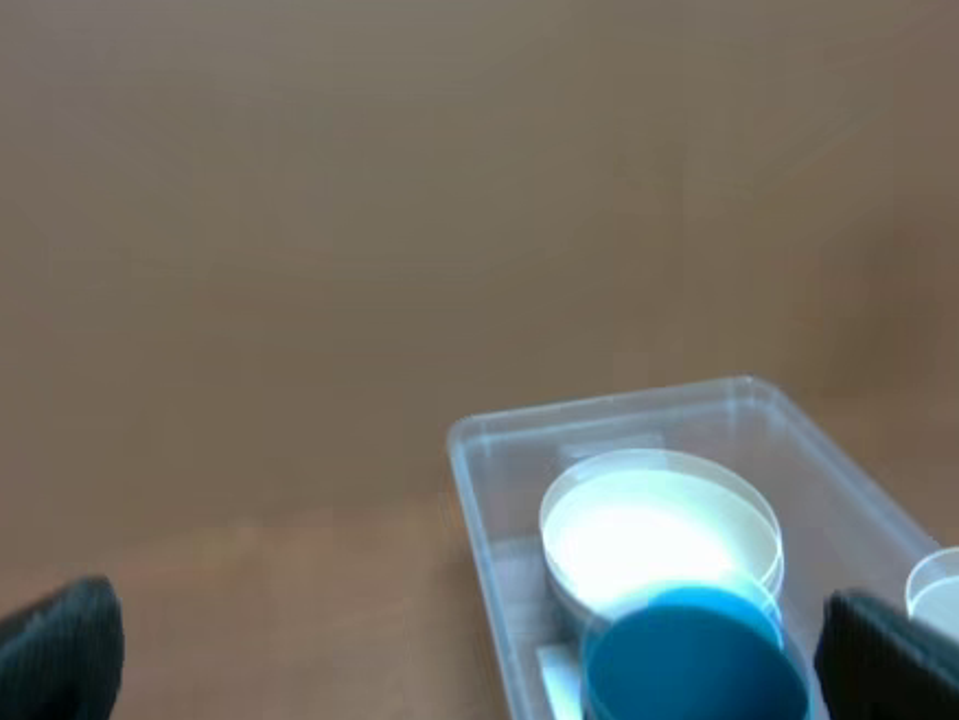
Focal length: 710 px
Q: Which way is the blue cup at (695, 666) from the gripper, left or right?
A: Right
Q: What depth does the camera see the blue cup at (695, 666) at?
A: 33.1 centimeters
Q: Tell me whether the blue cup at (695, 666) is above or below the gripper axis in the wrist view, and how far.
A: Down 20.1 centimeters
